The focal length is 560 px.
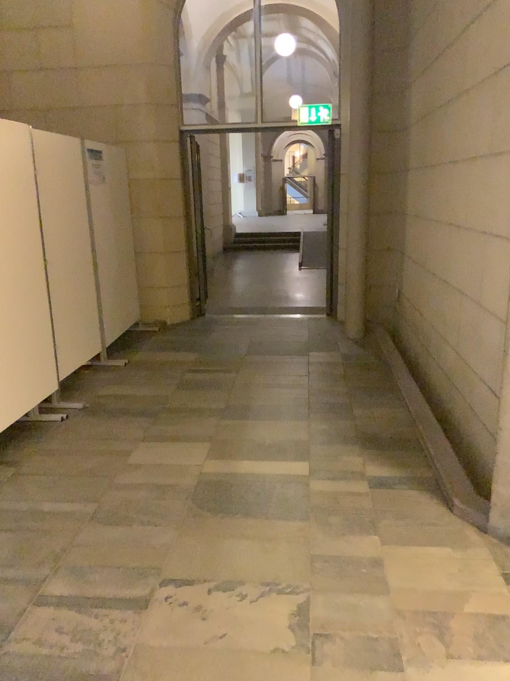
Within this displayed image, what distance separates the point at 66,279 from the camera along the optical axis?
14.0ft

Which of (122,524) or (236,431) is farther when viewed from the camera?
(236,431)

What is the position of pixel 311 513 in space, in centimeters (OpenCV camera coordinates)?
(27, 85, 268)

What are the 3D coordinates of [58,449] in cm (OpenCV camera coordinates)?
(-117, 70, 339)

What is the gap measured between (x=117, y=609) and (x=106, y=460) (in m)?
1.25

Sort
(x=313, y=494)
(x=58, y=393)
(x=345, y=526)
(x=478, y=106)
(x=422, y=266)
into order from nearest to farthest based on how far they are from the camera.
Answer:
(x=345, y=526) < (x=313, y=494) < (x=478, y=106) < (x=58, y=393) < (x=422, y=266)

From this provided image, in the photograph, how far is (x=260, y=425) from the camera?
3.69 meters

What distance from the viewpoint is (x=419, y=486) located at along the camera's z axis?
2.89 m

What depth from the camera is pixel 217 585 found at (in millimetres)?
2197

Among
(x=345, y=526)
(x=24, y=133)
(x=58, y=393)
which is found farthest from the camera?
(x=58, y=393)

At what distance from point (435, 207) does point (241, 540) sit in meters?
2.85

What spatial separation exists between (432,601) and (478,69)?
2.72m

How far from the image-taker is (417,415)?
3.74 metres

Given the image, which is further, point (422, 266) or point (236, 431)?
point (422, 266)

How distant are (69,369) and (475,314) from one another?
9.76 feet

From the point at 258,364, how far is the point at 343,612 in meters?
2.95

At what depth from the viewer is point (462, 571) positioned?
224 centimetres

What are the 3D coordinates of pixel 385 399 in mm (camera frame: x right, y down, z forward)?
(957, 481, 4117)

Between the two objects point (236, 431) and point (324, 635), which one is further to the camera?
point (236, 431)

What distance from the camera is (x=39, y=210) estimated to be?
3.81 metres

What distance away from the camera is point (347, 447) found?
336 centimetres

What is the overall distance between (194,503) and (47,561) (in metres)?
0.72

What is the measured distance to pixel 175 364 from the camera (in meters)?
4.92
